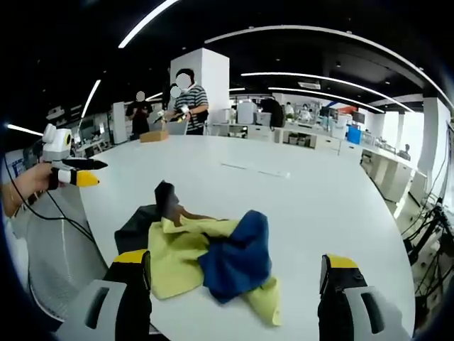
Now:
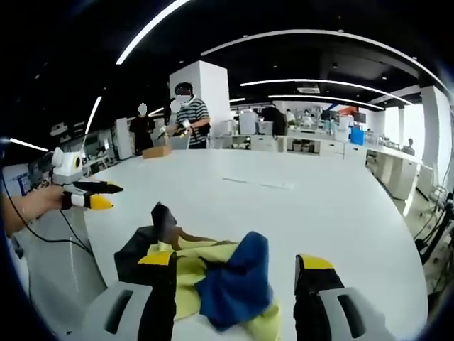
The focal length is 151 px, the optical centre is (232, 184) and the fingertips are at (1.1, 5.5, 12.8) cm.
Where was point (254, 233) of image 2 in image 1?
[253, 211]
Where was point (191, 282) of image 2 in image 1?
[194, 256]
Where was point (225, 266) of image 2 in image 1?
[228, 240]
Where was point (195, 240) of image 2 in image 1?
[196, 218]
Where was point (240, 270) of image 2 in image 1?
[241, 244]
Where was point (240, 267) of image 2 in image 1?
[241, 241]
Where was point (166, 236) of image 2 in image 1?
[169, 213]
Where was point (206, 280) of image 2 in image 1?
[208, 254]
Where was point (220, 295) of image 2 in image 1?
[223, 267]
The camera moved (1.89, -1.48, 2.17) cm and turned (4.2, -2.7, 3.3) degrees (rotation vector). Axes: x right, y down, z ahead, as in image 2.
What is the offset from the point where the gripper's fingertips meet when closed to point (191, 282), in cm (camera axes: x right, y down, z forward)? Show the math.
Match in image 1: (194, 256)
Lens distortion: too large to triangulate
Depth ≈ 20.5 cm
Right of the camera ≈ -6.8 cm
Down from the camera ≈ 16.3 cm
From the fingertips = (right, down, depth) - fingertips = (-6.8, 16.3, 20.5) - (1.1, 5.5, 12.8) = (-7.9, 10.8, 7.7) cm
Between the fingers? no
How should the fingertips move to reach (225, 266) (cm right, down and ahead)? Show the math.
Match in image 1: (228, 240)
Lens distortion: noticeable, but triangulation still works here
Without the rotation = (228, 240) rotated by (-4.2, 2.7, -3.3) degrees = (239, 253)
Shift in x = 239 - 225 = 14 px
Pixels from centre = 239 - 232 = 7 px
Depth = (focal length * move right - pixels from centre * move ahead) / shift = (151 * 1.89 - 7 * 2.17) / 14 = (285.39 - 15.19) / 14 = 270.2 / 14 = 19.3 cm
Right of the camera ≈ -1.0 cm
Down from the camera ≈ 11.8 cm
From the fingertips = (right, down, depth) - fingertips = (-1.0, 11.8, 19.3) - (1.1, 5.5, 12.8) = (-2.1, 6.3, 6.5) cm
Between the fingers? no
